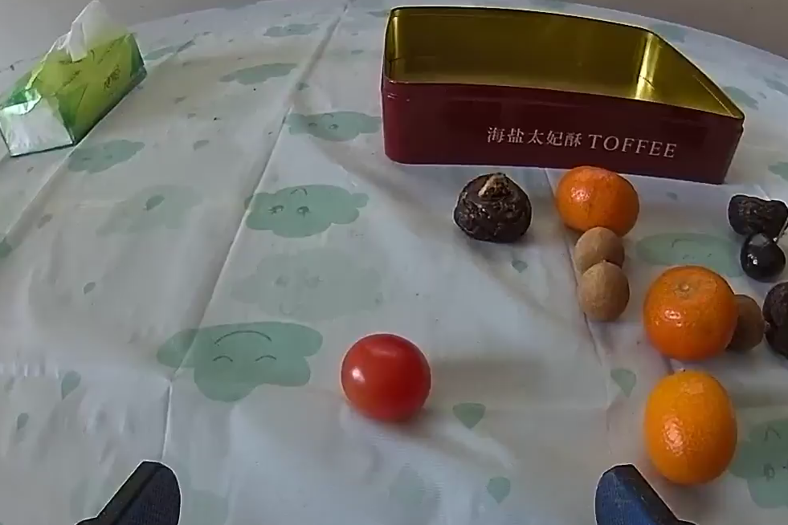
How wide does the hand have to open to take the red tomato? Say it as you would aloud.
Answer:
Three centimetres.
